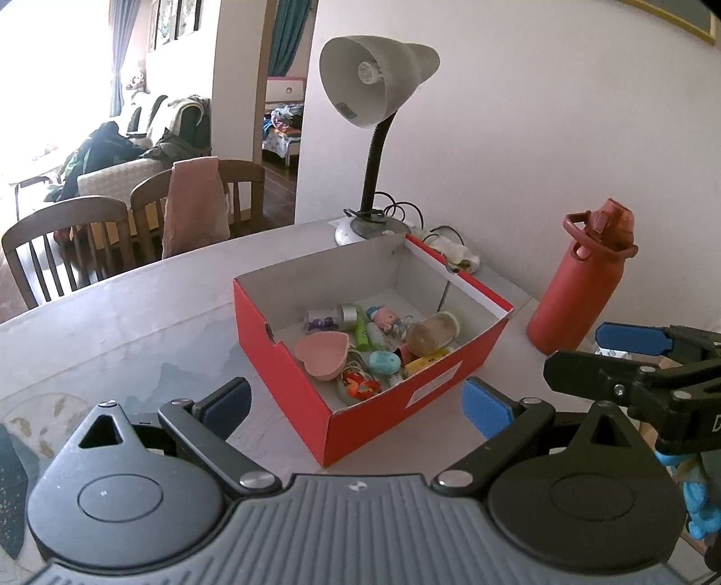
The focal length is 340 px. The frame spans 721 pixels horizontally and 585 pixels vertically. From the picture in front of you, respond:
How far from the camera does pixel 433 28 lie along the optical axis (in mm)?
607

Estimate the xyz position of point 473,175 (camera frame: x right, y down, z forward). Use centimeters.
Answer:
(25.9, -29.4, 70.9)

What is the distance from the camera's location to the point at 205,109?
1586mm

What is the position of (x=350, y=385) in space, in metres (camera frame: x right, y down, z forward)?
(-0.011, 0.091, 0.372)

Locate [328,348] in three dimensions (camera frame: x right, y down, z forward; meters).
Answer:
(-0.038, 0.054, 0.410)

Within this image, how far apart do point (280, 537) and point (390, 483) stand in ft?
0.082

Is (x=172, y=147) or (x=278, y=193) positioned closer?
(x=172, y=147)

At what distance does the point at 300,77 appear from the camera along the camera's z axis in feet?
12.181

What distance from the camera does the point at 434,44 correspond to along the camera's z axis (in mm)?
628

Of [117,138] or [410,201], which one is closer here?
[410,201]

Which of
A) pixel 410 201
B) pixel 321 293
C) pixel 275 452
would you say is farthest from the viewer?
pixel 410 201

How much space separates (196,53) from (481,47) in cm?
193.6

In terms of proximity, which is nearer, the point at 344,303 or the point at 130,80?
the point at 344,303

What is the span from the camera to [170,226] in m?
0.891

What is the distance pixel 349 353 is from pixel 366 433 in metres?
0.127

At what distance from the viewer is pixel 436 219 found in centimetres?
82.5

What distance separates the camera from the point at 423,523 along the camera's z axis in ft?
0.161

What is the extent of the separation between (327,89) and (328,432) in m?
0.457

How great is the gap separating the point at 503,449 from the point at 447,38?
2.820 feet

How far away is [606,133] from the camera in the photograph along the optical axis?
45.6cm

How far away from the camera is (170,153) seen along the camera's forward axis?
4.777 feet

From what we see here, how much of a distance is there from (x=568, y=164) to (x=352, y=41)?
0.466m

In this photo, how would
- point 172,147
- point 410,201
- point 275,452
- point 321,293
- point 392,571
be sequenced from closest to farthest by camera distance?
point 392,571 < point 275,452 < point 321,293 < point 410,201 < point 172,147
